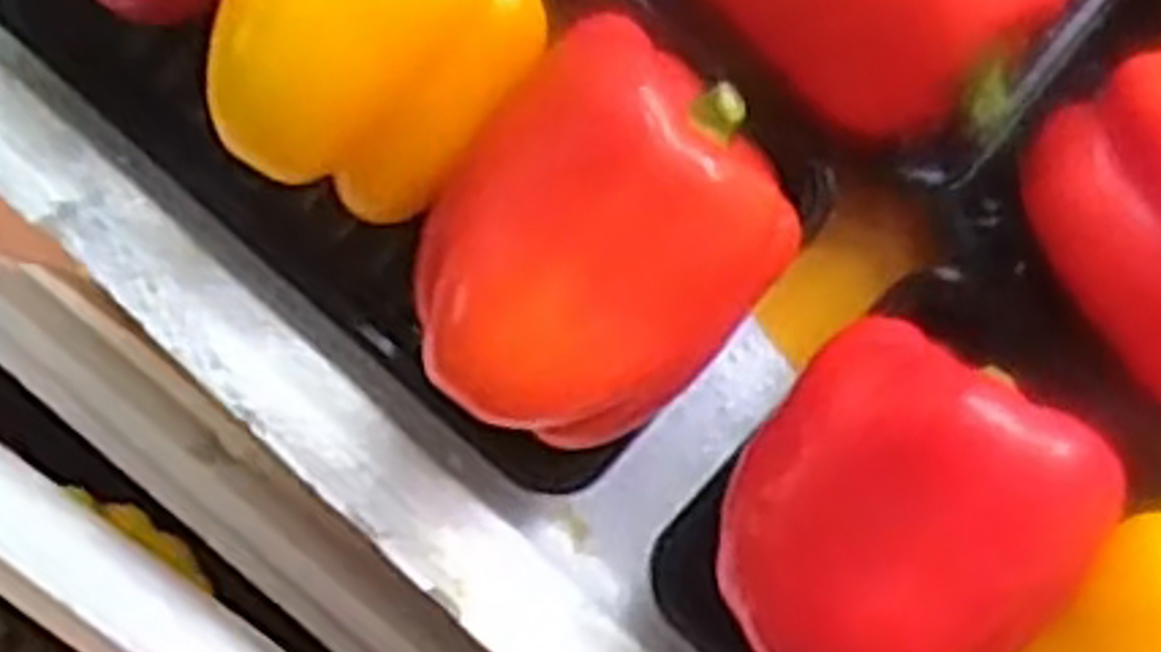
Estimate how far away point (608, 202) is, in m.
0.401
